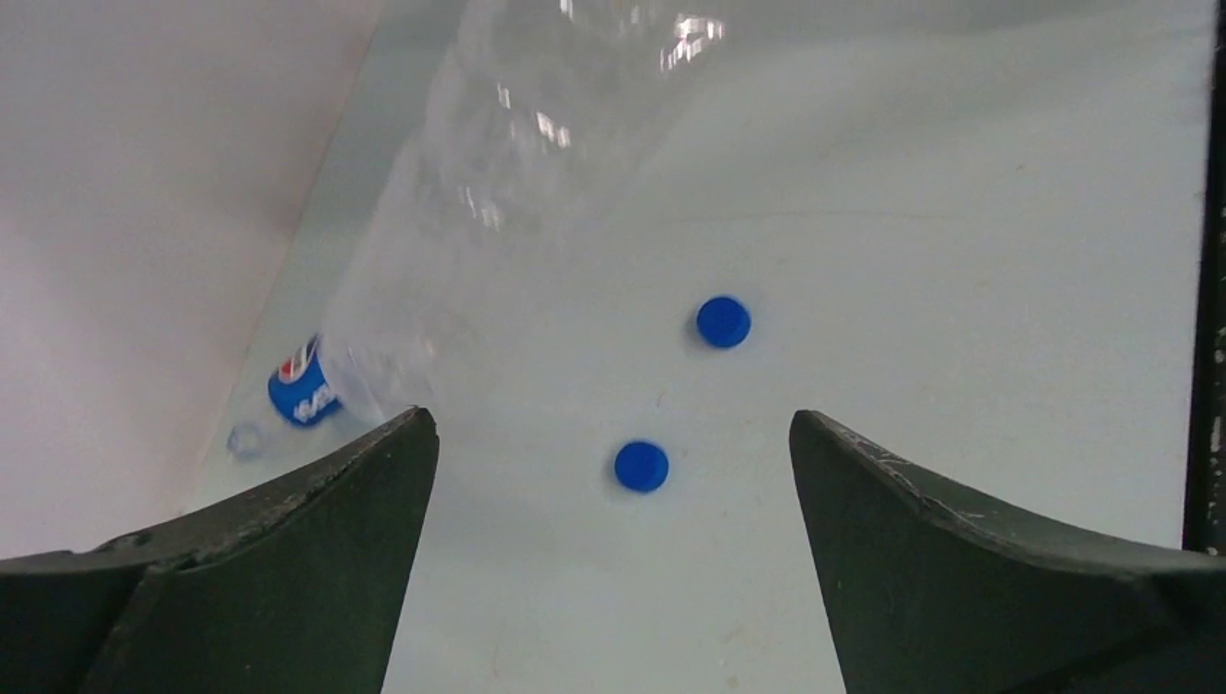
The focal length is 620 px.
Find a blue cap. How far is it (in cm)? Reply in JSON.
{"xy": [641, 466], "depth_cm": 35.9}
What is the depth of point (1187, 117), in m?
0.29
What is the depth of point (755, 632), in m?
0.31
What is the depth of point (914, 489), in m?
0.09
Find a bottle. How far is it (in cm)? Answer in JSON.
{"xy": [564, 78], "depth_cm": 51.3}
